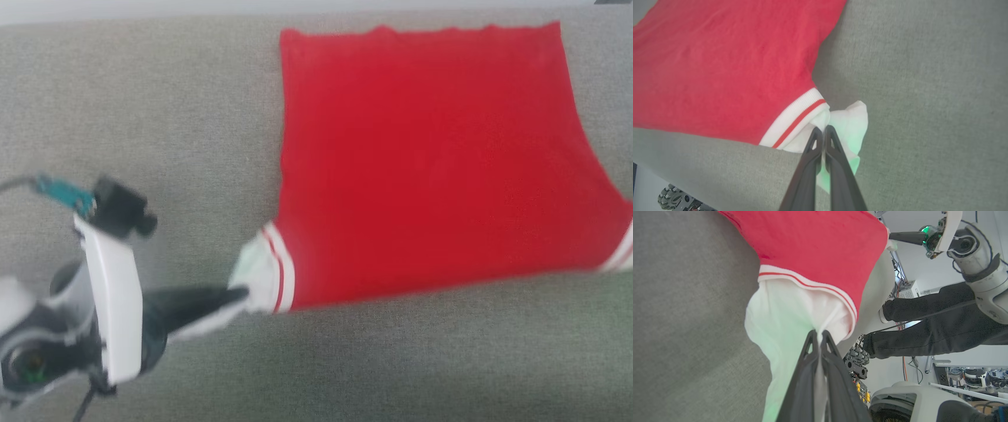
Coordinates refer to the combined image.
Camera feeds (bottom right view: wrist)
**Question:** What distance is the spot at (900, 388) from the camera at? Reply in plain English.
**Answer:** The camera is 367 millimeters from the spot at (900, 388).

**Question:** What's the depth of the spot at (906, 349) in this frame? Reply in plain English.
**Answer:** Approximately 743 millimeters.

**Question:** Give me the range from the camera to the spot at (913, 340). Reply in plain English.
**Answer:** Depth: 720 millimeters.

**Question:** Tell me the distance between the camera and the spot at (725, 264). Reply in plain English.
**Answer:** It's about 189 millimeters away.

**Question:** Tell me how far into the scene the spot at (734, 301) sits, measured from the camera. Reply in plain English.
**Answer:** Estimated at 187 millimeters.

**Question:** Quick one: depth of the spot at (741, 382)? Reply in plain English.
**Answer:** I'd estimate 182 millimeters.

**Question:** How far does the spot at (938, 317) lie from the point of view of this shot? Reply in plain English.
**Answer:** Maybe 668 millimeters.

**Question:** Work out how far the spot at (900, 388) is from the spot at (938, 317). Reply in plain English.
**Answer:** That's roughly 494 millimeters.

